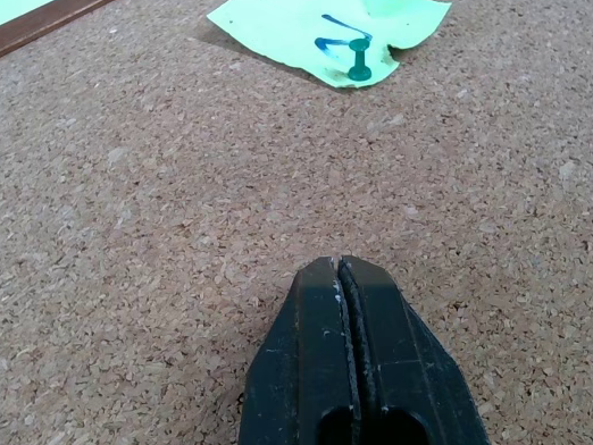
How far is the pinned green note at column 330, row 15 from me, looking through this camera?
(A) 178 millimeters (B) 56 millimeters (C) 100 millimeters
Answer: A
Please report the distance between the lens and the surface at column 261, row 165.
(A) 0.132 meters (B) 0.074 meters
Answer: A
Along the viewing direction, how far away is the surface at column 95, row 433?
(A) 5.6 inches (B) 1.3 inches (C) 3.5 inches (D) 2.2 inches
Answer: C
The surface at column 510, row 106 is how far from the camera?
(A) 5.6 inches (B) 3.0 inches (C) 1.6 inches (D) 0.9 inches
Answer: A
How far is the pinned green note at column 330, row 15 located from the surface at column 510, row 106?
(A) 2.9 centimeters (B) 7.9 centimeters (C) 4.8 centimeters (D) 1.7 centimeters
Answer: B
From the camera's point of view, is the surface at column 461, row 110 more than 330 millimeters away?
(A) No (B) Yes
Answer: A
